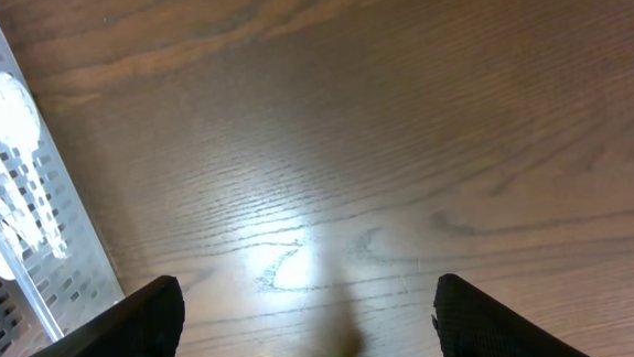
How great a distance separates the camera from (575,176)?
307 millimetres

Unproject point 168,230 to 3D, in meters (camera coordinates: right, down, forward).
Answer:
(-0.136, 0.048, 0.322)

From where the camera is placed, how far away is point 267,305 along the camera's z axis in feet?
1.156

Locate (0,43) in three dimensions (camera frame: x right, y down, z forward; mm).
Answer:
(-241, -103, 259)

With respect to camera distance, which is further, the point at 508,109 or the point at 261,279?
the point at 261,279

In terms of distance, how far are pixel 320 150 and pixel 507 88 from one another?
0.503 feet

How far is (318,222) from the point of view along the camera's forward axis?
1.050 feet

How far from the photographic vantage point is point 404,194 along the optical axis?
0.311 metres

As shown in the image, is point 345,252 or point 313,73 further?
point 345,252

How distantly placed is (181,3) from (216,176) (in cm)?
13.7

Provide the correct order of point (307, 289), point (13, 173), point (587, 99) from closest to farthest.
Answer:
point (13, 173) → point (587, 99) → point (307, 289)

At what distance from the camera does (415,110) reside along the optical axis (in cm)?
28.6

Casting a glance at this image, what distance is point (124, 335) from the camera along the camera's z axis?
0.215ft

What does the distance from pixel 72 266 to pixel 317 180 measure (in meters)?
0.215

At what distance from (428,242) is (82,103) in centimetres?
31.9

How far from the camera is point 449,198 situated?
0.313 metres

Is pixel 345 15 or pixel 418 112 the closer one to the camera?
pixel 345 15

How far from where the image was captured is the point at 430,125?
0.952 feet

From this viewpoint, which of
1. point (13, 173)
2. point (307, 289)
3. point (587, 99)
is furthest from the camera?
point (307, 289)

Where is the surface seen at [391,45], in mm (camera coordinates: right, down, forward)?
(56, -100, 268)

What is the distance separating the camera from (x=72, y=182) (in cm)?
30.4

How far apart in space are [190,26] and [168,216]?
0.163 m

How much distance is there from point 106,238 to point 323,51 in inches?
10.17
